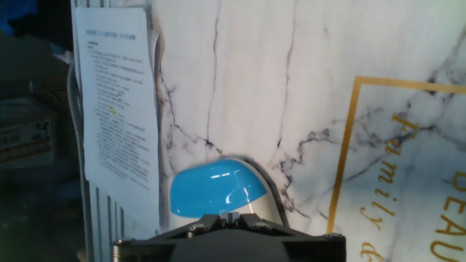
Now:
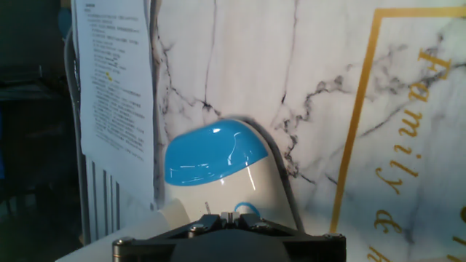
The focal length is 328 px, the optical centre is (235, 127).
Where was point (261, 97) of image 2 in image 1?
[258, 140]
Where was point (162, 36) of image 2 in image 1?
[165, 79]
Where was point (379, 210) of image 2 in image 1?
[364, 242]
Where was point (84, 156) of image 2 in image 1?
[88, 181]
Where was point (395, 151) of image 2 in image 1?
[376, 194]
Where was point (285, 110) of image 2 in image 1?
[280, 153]
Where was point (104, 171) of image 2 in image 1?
[108, 197]
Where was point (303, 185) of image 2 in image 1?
[298, 218]
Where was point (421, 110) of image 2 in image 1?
[395, 162]
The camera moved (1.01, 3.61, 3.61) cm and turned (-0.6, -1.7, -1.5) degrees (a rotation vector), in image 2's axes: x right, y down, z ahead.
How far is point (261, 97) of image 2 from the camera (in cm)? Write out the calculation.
In image 1: (258, 140)
Lens distortion: small
Without the rotation = (258, 140) rotated by (0.6, 1.7, 1.5) degrees = (267, 137)
Shift in y = 137 − 97 = 40 px
Pixels from centre = 137 − 127 = 10 px
Depth = (focal length × move down − pixels from centre × move ahead) ÷ shift = (328 × 3.61 − 10 × 3.61) ÷ 40 = (1184.08 − 36.1) ÷ 40 = 1147.98 ÷ 40 = 28.7 cm
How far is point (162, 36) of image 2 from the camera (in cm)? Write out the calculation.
In image 1: (165, 79)
Lens distortion: small
Without the rotation = (165, 79) rotated by (0.6, 1.7, 1.5) degrees = (176, 74)
Shift in y = 74 − 36 = 38 px
Pixels from centre = 74 − 127 = -53 px
Depth = (focal length × move down − pixels from centre × move ahead) ÷ shift = (328 × 3.61 − (-53) × 3.61) ÷ 38 = (1184.08 − (-191.33)) ÷ 38 = 1375.41 ÷ 38 = 36.2 cm
